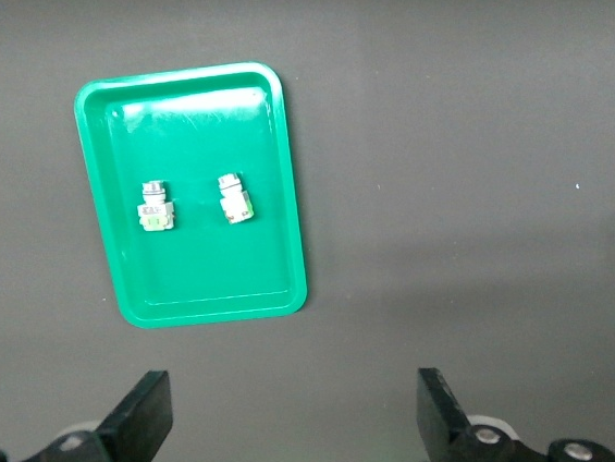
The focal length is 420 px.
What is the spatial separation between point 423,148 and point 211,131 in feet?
0.923

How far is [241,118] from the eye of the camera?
0.557 metres

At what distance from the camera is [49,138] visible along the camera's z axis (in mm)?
577

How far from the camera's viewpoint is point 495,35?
1.710 ft

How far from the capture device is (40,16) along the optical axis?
1.788ft

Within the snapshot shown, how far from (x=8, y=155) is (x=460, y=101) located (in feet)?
2.002

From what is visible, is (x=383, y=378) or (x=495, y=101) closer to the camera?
(x=495, y=101)

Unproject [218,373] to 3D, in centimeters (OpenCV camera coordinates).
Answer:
(-13.5, 21.6, 64.0)

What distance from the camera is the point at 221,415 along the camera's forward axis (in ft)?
2.152

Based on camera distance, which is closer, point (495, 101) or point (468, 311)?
point (495, 101)

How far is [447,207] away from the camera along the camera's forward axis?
570mm

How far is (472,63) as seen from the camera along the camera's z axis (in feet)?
1.738

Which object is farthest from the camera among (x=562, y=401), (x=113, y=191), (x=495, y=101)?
(x=562, y=401)

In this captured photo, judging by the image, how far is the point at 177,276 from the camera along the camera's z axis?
1.994 ft

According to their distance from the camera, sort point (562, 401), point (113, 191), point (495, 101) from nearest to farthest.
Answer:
point (495, 101) → point (113, 191) → point (562, 401)

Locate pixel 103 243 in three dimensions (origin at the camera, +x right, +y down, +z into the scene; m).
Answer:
(-0.274, 0.017, 0.574)

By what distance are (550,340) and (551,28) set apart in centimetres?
42.6

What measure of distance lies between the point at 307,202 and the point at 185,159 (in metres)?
0.173

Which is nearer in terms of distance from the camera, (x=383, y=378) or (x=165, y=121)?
(x=165, y=121)

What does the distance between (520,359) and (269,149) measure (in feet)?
1.562

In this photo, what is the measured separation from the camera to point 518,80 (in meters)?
0.531

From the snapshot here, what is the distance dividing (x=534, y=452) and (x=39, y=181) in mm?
658

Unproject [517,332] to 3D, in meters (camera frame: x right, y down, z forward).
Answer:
(0.308, 0.150, 0.603)
